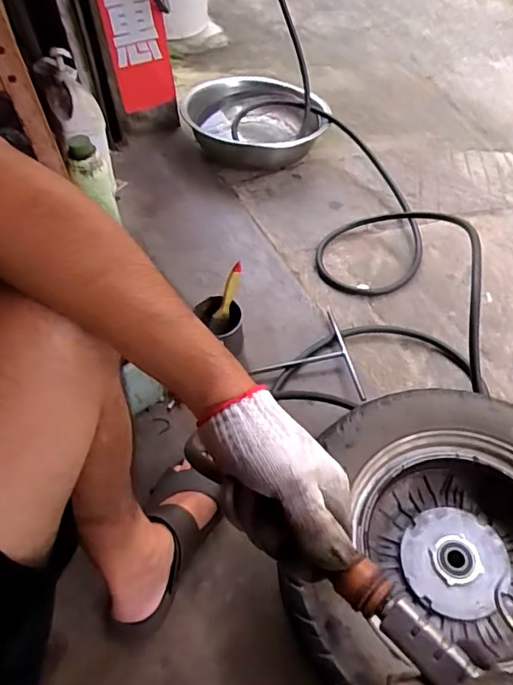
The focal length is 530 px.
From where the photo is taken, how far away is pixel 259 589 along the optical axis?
0.769 meters

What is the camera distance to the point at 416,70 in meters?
1.958

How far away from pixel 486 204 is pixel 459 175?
11.9 cm

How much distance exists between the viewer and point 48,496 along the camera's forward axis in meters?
0.397

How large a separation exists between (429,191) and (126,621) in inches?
44.67

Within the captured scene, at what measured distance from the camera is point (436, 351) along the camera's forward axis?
0.950 metres

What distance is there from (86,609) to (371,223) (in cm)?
90.4

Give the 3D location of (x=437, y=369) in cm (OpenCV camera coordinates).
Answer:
(31.9, 4.8, 92.8)

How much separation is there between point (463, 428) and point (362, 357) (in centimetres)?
30.5

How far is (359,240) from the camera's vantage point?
3.739 feet

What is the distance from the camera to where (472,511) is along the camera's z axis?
2.160 feet

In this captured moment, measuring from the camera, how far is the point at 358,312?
3.291 ft

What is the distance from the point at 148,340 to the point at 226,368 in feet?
0.174

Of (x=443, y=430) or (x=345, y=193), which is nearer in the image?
(x=443, y=430)

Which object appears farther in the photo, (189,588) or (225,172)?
(225,172)

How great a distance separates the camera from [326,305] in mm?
1000

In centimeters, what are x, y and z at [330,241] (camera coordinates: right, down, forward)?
(15.8, -21.5, 112.0)

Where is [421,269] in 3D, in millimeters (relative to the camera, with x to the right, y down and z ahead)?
(347, -153, 1102)

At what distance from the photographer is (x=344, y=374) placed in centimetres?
91.3

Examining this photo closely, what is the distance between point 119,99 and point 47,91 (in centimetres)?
21.6

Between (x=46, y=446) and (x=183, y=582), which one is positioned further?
(x=183, y=582)

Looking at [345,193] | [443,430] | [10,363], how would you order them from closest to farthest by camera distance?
[10,363] → [443,430] → [345,193]

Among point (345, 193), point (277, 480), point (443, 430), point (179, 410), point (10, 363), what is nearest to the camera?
point (277, 480)
